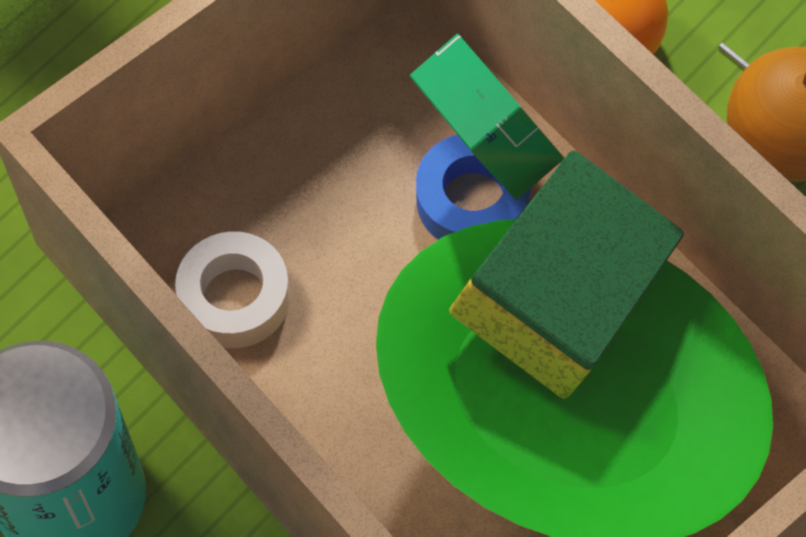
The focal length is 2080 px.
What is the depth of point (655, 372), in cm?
98.6
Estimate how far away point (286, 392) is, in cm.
103.6
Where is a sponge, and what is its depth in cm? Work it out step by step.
Pixel: (567, 274)
Edges: (509, 229), (627, 317)
Size in the image = sqrt((627 - 509)^2 + (317 - 229)^2) = 147 px
True size ≈ 6.7 cm
Depth = focal length * true size / size in the image = 2080 * 6.7 / 147 = 94.8 cm
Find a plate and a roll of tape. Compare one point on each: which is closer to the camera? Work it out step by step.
Plate: pixel (596, 445), depth ≈ 94.8 cm
Roll of tape: pixel (231, 258), depth ≈ 105.4 cm
Depths: 94.8 < 105.4
Closer to the camera: plate
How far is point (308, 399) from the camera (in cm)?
103.4
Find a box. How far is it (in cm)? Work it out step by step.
Pixel: (486, 117)
Edges: (432, 55), (539, 179)
Size in the image = sqrt((539 - 432)^2 + (179 - 55)^2) = 164 px
True size ≈ 7.9 cm
Depth = focal length * true size / size in the image = 2080 * 7.9 / 164 = 100.2 cm
